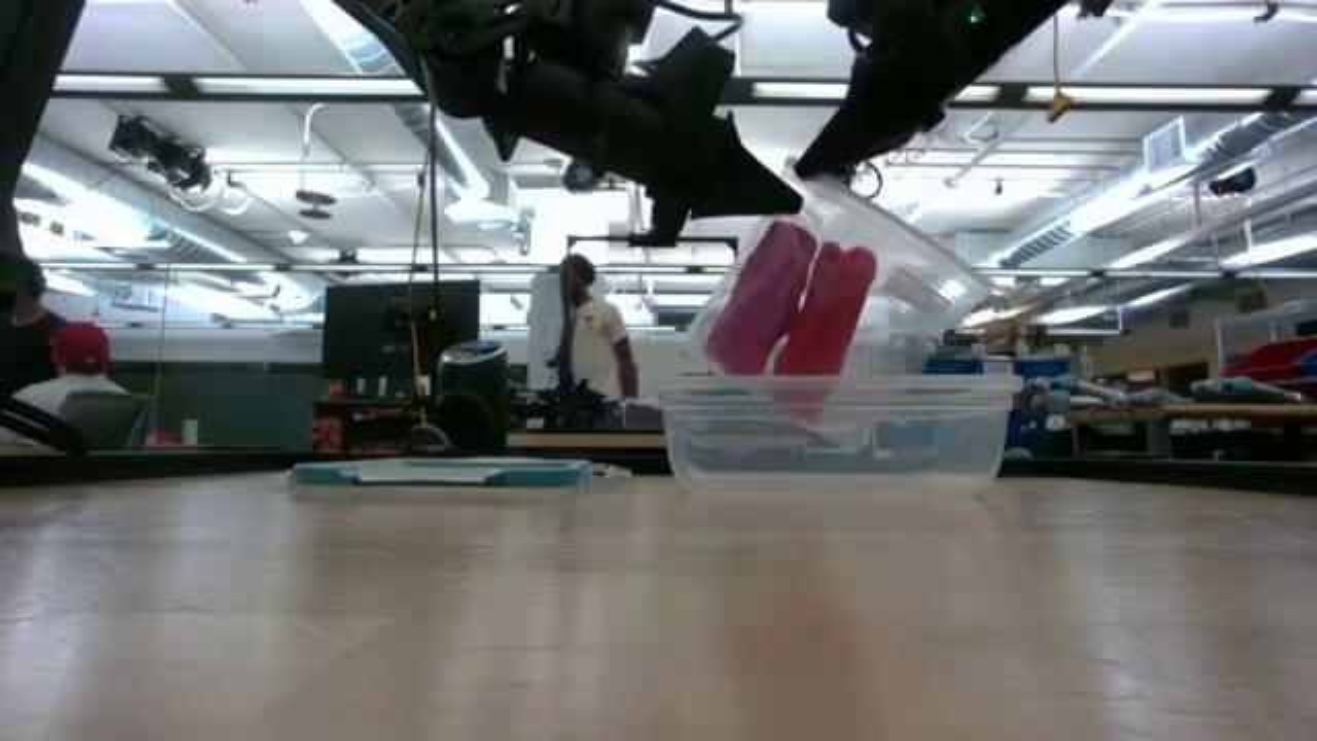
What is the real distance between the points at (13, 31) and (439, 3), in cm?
24.0
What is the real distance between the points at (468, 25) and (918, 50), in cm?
27.4
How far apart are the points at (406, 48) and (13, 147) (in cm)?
24.0
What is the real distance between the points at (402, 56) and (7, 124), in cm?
23.0
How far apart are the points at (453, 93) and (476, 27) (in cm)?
4.5
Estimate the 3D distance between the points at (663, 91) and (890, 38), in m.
0.148
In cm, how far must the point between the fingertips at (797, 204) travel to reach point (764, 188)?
2.9
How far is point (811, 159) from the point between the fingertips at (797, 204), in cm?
3.2
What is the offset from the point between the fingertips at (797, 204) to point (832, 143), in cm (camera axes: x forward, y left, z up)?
-2.3, -1.9, 3.6
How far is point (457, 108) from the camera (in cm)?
47.0
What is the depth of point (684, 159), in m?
0.404
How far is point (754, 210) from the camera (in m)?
0.472
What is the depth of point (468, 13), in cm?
42.9
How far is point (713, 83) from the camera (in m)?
0.381
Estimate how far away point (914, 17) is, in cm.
36.2
